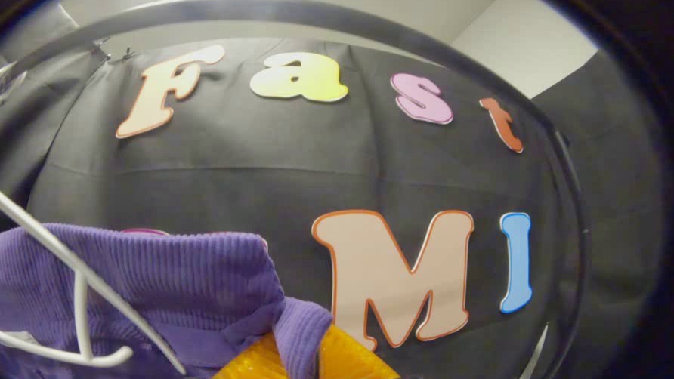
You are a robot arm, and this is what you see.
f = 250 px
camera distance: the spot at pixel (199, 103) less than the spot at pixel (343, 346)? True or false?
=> False
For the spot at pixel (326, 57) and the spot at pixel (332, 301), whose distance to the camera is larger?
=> The spot at pixel (326, 57)
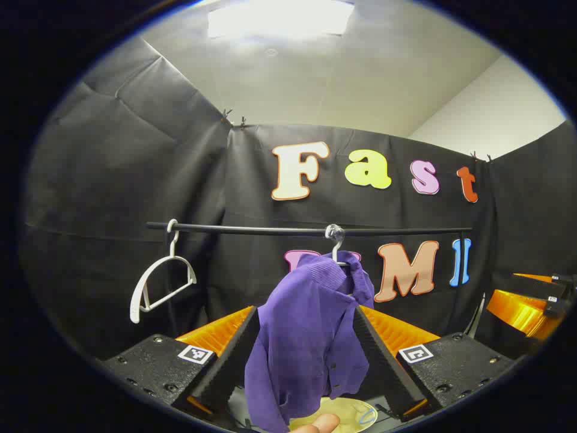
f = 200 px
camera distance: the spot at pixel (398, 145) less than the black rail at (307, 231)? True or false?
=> False
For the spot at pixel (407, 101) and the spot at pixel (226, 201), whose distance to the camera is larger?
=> The spot at pixel (407, 101)
